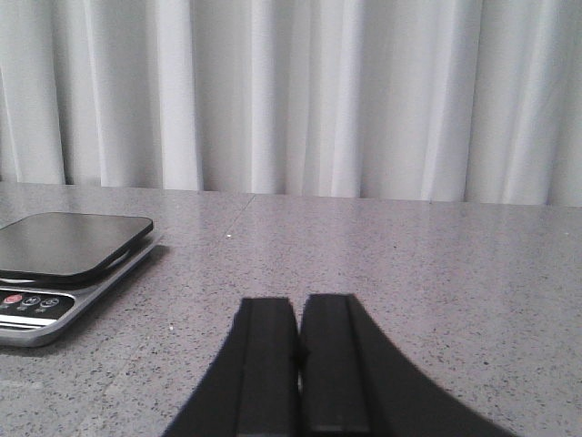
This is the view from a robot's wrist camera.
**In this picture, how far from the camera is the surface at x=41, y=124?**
73.9 centimeters

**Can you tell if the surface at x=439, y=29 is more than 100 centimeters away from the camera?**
nope

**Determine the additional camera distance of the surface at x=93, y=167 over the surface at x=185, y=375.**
48.2 centimeters

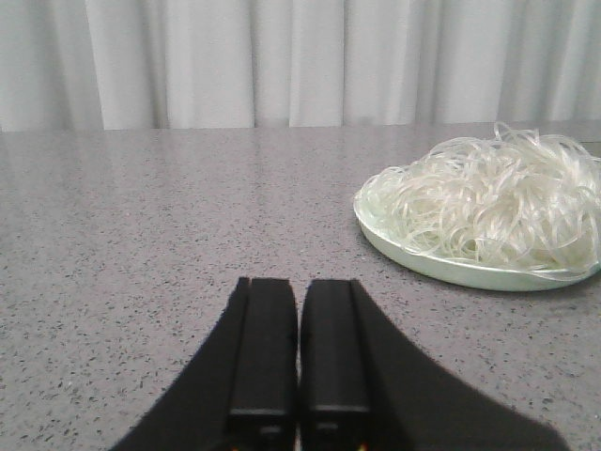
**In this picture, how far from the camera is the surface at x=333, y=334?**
9.4 centimeters

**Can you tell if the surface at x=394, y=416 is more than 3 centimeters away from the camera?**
yep

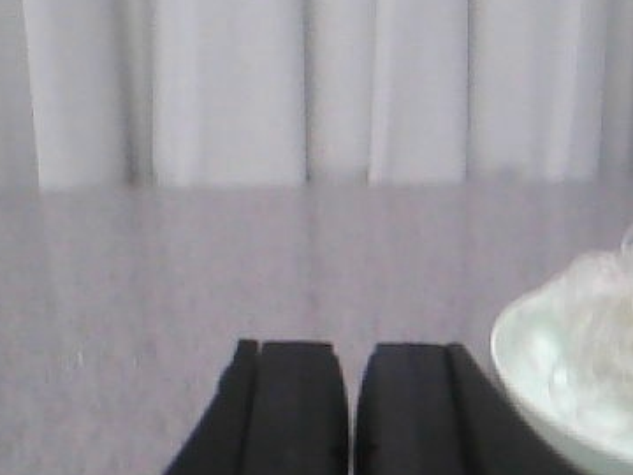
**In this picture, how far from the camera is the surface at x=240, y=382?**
10.5 centimeters

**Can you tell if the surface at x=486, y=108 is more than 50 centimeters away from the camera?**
yep

